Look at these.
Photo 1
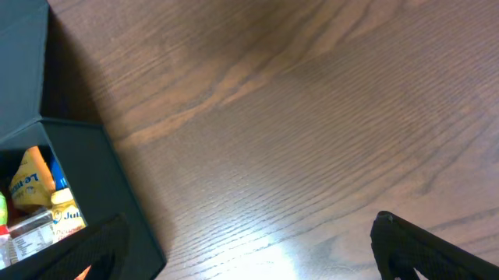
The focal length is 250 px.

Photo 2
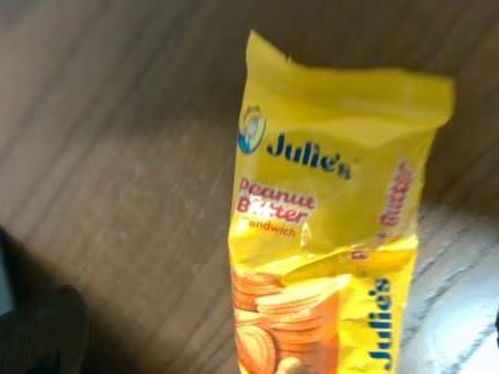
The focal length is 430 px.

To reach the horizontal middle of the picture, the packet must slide left.
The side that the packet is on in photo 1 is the left.
